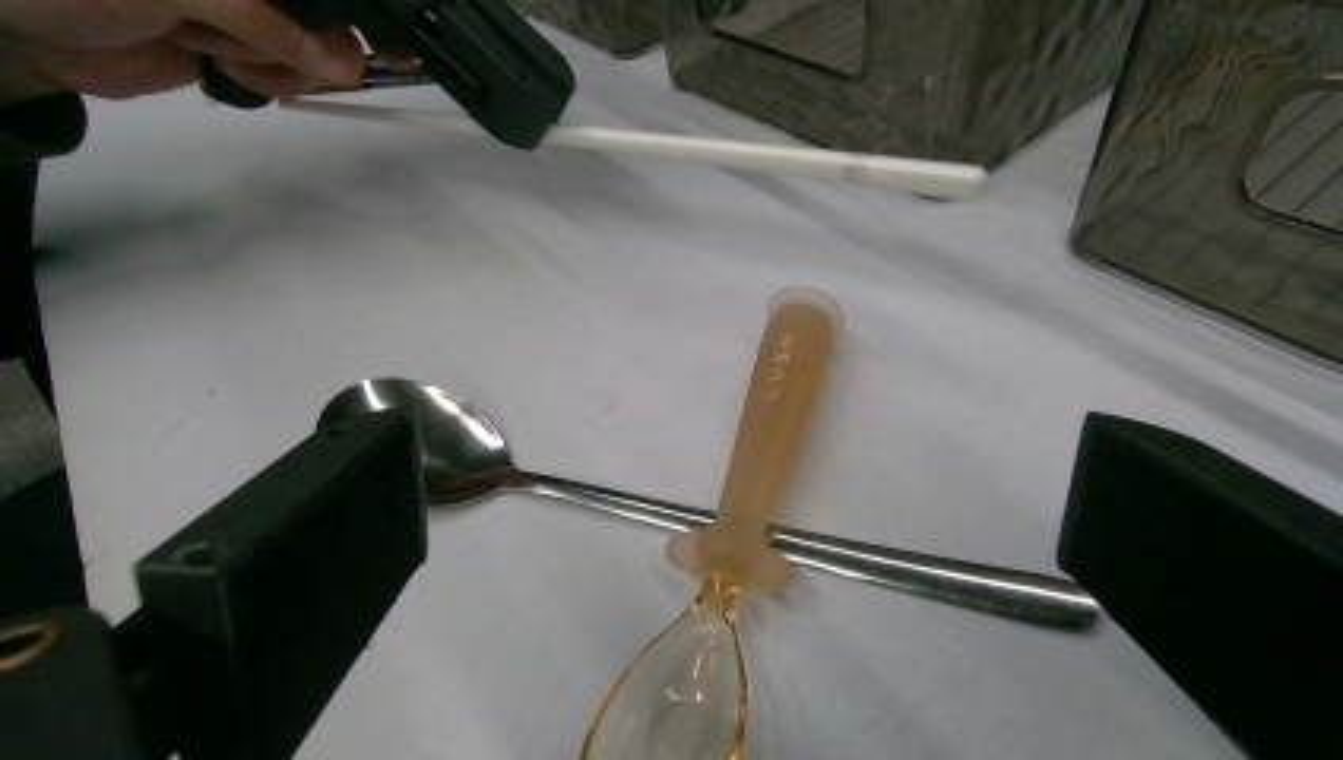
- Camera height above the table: 0.14m
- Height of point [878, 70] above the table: 0.04m
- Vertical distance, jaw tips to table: 0.05m
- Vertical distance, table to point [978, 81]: 0.04m
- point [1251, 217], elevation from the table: 0.03m
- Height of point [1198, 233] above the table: 0.02m
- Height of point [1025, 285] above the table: 0.00m
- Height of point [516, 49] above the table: 0.07m
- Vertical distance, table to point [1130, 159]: 0.03m
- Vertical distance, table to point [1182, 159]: 0.04m
